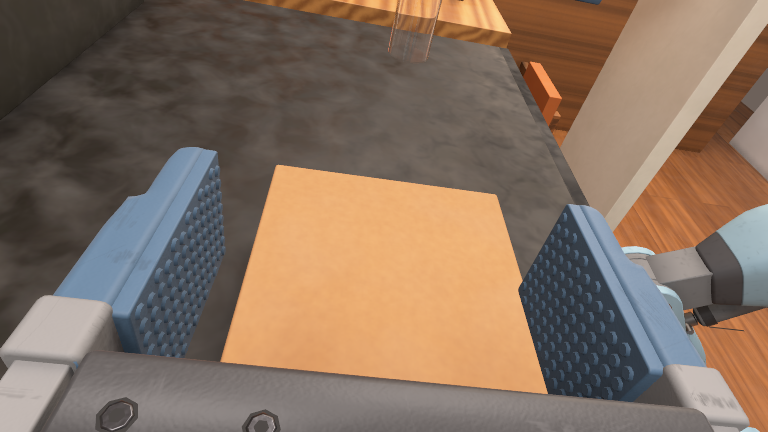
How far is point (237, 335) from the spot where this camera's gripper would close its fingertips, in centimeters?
11.6

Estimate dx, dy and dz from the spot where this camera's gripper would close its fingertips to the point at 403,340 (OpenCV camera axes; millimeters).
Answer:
(9, 58, 91)

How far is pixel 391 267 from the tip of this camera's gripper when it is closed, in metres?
0.127

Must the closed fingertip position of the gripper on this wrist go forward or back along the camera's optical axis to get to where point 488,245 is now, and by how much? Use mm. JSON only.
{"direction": "forward", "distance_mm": 153}

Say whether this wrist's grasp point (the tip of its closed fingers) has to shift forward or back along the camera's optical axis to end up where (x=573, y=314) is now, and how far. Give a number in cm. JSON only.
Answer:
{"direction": "back", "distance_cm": 1.8}

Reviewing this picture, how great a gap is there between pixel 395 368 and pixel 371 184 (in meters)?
0.136

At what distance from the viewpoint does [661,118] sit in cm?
82.7

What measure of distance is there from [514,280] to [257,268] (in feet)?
0.487

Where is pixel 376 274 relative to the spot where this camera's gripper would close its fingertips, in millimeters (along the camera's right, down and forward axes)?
(-5, 29, 119)

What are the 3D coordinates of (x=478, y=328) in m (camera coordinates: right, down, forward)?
(0.050, 0.059, 0.235)

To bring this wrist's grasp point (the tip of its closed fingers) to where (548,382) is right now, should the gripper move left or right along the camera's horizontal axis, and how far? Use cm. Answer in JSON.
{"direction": "right", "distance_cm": 4.4}

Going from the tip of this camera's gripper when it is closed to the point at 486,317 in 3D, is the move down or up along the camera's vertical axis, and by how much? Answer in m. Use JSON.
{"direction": "down", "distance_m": 0.051}

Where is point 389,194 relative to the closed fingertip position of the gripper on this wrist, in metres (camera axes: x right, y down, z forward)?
(0.003, -0.018, 0.172)

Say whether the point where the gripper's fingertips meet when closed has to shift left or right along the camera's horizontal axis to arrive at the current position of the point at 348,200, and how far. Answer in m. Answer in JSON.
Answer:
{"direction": "left", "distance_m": 0.024}

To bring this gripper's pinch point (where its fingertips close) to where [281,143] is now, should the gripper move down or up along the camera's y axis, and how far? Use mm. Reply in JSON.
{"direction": "up", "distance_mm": 76}

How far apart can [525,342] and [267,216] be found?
0.533ft

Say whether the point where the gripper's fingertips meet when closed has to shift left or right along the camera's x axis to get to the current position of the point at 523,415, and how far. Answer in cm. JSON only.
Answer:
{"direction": "right", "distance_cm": 2.0}

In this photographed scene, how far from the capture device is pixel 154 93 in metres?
0.468

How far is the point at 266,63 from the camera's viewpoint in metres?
0.561

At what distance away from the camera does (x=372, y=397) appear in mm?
64
